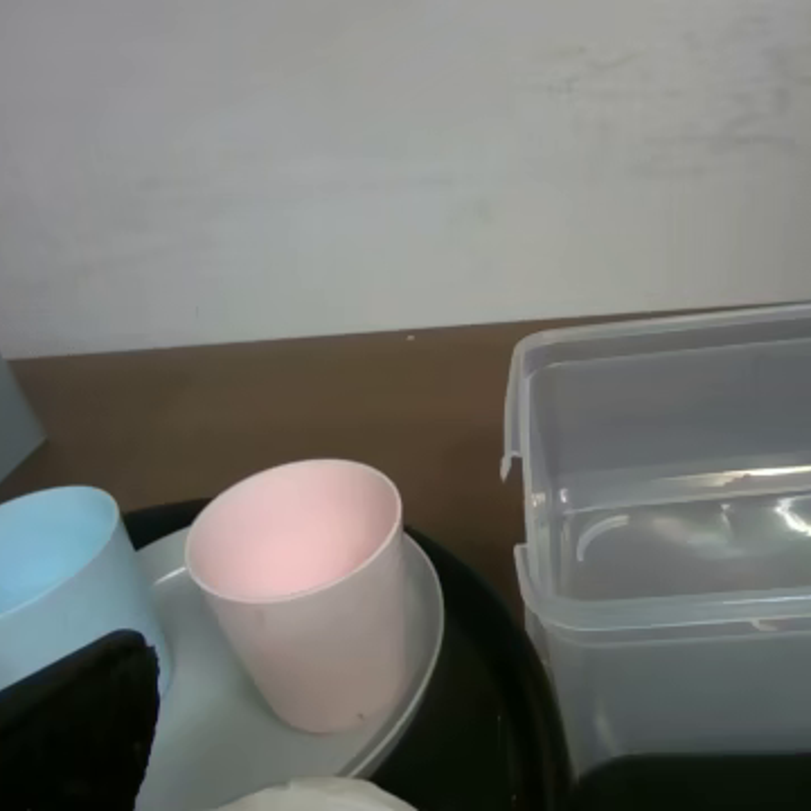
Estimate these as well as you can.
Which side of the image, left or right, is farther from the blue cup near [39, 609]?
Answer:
Right
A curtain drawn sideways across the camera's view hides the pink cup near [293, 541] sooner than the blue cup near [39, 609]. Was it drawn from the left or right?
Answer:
Right
